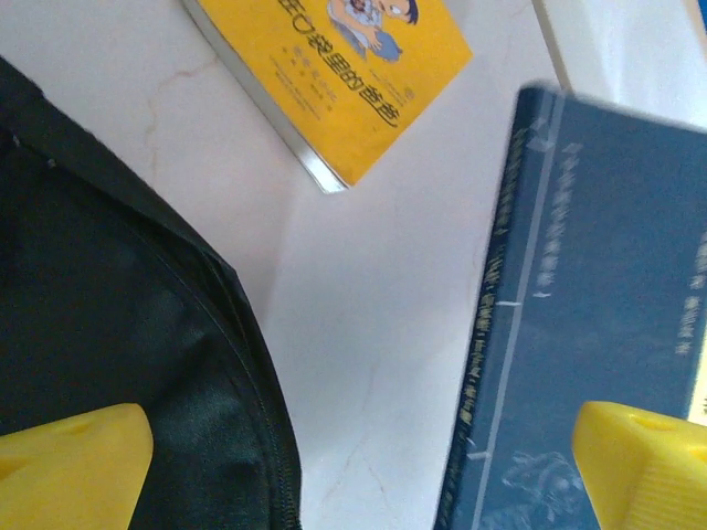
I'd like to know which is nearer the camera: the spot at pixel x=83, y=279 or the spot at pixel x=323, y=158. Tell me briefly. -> Pretty sure it's the spot at pixel x=83, y=279.
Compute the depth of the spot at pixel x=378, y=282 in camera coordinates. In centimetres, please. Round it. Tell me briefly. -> Around 30 cm.
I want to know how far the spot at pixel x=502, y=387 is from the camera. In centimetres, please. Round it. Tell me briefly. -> I'd say 14 cm.
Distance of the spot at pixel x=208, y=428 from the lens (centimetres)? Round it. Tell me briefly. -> Roughly 17 cm from the viewpoint.
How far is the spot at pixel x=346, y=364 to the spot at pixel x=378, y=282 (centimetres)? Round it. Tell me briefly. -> Roughly 6 cm.
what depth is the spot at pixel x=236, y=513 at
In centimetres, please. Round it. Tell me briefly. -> It's about 17 cm away.
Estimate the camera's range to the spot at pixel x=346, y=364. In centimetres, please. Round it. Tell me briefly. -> Around 28 cm.
